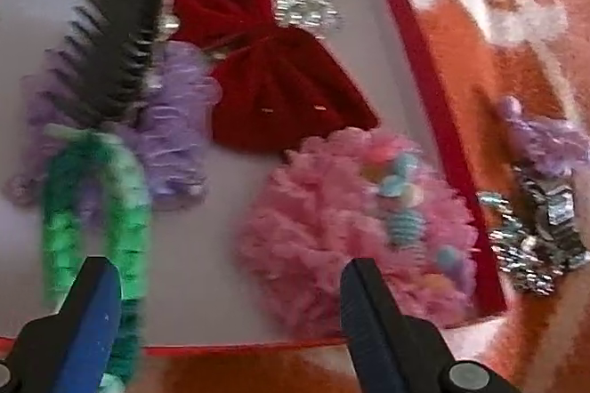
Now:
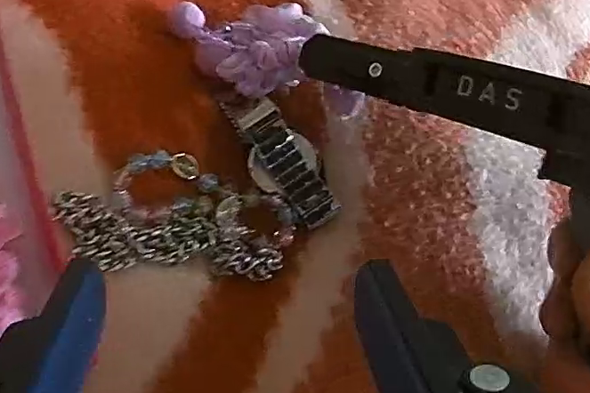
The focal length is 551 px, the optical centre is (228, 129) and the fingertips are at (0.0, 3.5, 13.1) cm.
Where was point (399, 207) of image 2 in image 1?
out of view
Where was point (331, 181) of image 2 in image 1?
[585, 242]
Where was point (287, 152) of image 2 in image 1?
[564, 216]
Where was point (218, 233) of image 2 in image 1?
[521, 258]
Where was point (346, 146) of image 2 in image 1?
[589, 221]
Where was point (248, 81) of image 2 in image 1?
[544, 163]
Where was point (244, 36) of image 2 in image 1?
[543, 133]
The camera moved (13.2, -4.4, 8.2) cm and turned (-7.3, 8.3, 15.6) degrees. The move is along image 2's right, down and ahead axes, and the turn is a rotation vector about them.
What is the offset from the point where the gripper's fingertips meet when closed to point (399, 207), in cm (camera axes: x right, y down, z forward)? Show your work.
In image 1: out of view, so can't triangulate
Depth by eye ≈ 21.5 cm
Right of the camera ≈ 7.0 cm
Down from the camera ≈ 3.2 cm
From the fingertips = (right, down, depth) - fingertips = (7.0, 3.2, 21.5) - (0.0, 3.5, 13.1) = (7.0, -0.3, 8.4) cm
If I closed now, would that point be between the fingertips? no
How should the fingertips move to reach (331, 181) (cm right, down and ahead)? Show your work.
In image 1: (585, 242)
Lens distortion: too large to triangulate
Depth by eye ≈ 22.5 cm
Right of the camera = (x - centre x) * depth / focal length = (331 - 228) * 22.5 / 551 = 4.2 cm
Down from the camera = (y - centre y) * depth / focal length = (181 - 129) * 22.5 / 551 = 2.1 cm
From the fingertips = (right, down, depth) - fingertips = (4.2, 2.1, 22.5) - (0.0, 3.5, 13.1) = (4.2, -1.4, 9.4) cm
If I closed now, would that point be between the fingertips? no
